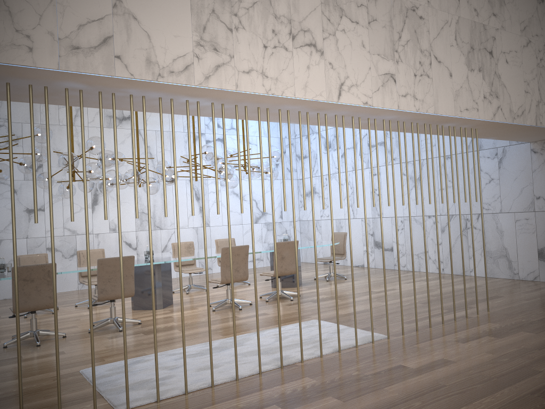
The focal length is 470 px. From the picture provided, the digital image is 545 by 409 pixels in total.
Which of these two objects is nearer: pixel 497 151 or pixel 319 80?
pixel 319 80

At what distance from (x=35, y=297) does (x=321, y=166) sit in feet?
12.9

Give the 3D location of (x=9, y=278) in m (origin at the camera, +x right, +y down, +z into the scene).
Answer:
(-3.34, 0.94, 5.99)

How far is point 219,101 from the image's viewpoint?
14.2ft

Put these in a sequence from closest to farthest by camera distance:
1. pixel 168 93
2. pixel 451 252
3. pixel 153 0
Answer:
pixel 153 0
pixel 168 93
pixel 451 252

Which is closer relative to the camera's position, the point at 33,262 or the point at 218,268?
the point at 33,262

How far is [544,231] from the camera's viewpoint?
833cm

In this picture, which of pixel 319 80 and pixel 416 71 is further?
pixel 416 71

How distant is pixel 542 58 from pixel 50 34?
6.64m

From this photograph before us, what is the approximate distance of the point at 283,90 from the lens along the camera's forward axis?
426 centimetres

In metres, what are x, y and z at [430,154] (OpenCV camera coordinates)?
(3.44, -1.08, 10.28)

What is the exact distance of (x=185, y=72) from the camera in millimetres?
3730

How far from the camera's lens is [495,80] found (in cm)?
617

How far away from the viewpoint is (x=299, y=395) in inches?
147

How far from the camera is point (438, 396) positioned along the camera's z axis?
356 cm

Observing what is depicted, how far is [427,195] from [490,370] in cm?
670

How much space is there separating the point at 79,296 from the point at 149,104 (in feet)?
22.0

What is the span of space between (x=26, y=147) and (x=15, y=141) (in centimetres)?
25

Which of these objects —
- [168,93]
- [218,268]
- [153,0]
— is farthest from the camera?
[218,268]

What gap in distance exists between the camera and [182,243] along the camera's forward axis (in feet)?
32.5

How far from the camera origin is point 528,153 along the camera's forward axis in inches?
336

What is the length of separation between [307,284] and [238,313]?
291cm

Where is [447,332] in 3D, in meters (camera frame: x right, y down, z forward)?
(1.99, 1.45, 5.38)
